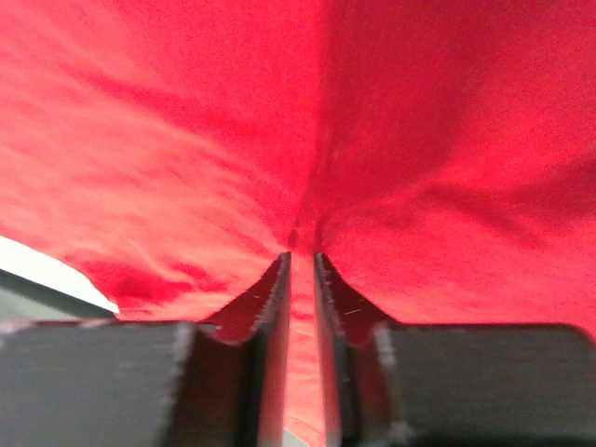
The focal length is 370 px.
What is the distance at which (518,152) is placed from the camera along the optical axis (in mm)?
105

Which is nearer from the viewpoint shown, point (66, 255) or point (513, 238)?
point (513, 238)

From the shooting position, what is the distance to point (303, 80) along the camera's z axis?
0.111m

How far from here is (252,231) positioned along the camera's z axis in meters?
0.169

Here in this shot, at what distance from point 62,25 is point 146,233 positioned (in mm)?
104

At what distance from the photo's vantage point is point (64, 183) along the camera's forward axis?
0.612 ft

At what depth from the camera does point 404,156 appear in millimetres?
118

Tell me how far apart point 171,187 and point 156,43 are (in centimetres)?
6.4

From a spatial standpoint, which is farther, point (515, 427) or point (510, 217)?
point (510, 217)

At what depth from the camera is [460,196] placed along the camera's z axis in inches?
4.80

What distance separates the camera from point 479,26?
0.087 meters

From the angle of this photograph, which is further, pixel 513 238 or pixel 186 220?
pixel 186 220

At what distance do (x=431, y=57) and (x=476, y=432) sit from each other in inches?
3.69

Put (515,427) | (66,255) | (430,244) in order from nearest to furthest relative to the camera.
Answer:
(515,427), (430,244), (66,255)

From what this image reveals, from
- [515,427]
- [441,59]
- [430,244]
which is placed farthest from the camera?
[430,244]

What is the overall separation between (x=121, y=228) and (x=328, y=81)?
5.89 inches

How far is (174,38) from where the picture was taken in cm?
11.3

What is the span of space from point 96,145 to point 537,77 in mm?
170

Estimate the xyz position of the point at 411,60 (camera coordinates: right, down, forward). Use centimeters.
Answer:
(3.1, -5.0, 9.7)

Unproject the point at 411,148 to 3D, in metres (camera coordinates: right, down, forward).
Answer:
(0.036, -0.030, 0.115)

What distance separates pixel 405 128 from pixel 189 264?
0.466ft

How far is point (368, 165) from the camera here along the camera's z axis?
0.409ft

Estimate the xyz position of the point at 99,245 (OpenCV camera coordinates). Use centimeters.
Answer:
(-12.6, 0.4, 22.1)
